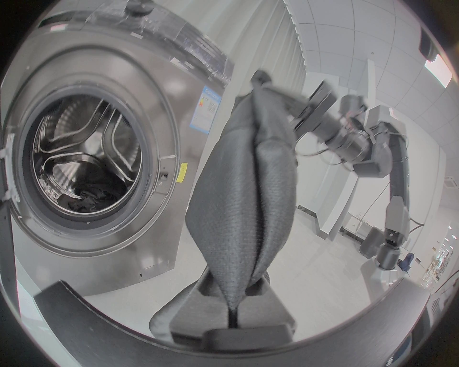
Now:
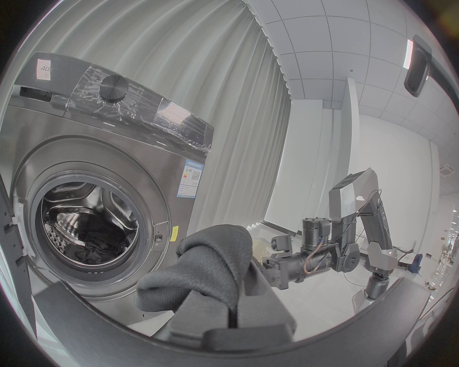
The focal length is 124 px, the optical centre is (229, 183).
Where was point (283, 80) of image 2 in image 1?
[300, 49]
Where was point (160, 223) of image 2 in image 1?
[167, 157]
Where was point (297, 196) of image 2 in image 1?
[301, 170]
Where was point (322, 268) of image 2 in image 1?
moved
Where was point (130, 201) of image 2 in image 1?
[136, 121]
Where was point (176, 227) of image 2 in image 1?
[185, 164]
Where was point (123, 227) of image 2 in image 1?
[124, 178]
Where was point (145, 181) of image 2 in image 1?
[156, 101]
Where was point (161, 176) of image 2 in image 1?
[176, 98]
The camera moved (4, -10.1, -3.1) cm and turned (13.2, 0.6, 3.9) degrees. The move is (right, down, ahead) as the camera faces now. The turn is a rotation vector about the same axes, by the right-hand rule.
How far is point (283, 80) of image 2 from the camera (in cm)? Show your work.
Match in image 1: (300, 49)
Lens distortion: too large to triangulate
Depth by eye: about 178.5 cm
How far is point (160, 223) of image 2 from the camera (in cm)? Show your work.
Match in image 1: (167, 157)
Lens distortion: too large to triangulate
Depth by eye: about 31.2 cm
